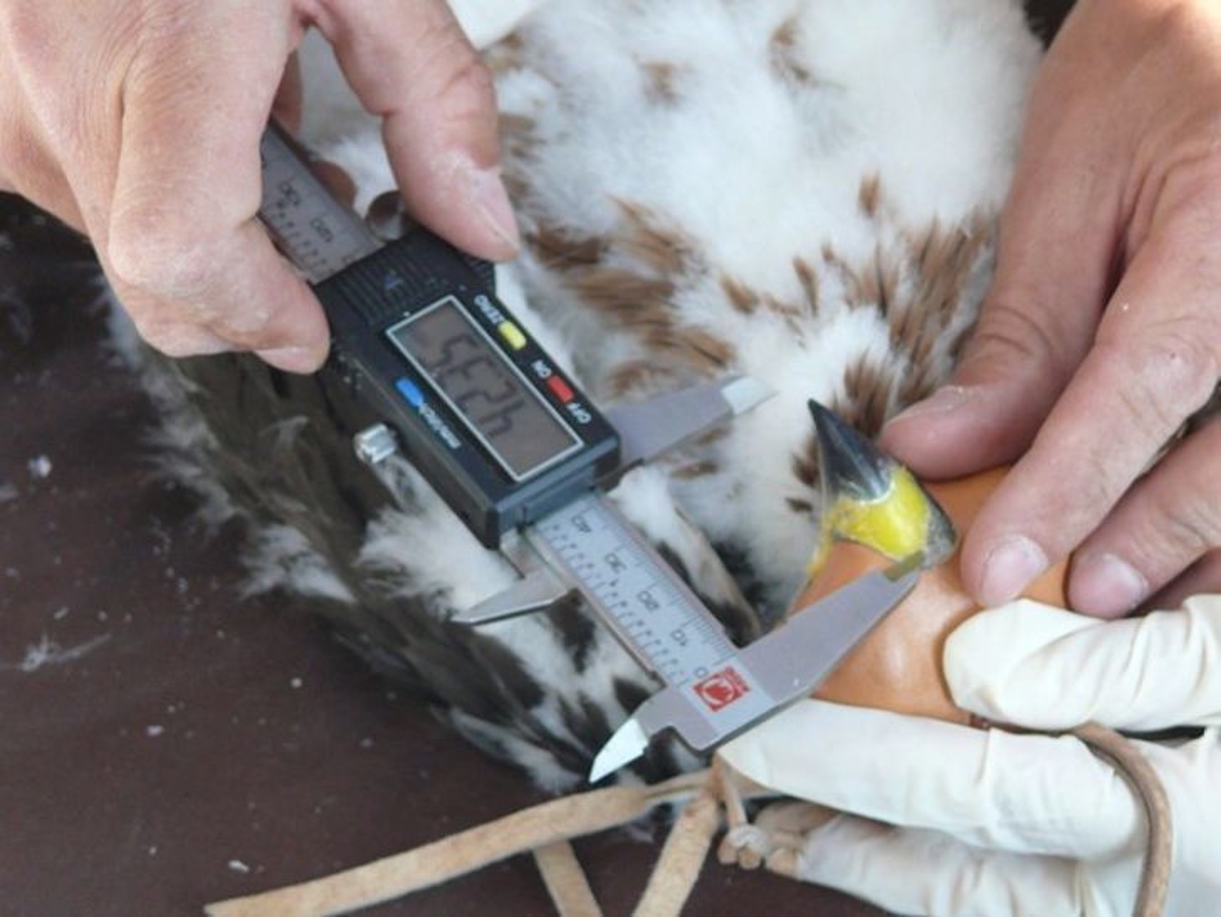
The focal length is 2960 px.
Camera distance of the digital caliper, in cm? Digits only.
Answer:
59.8
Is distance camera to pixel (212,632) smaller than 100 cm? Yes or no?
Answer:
Yes.
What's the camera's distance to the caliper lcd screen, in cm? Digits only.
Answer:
61.0
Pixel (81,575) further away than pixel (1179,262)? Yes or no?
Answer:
Yes.
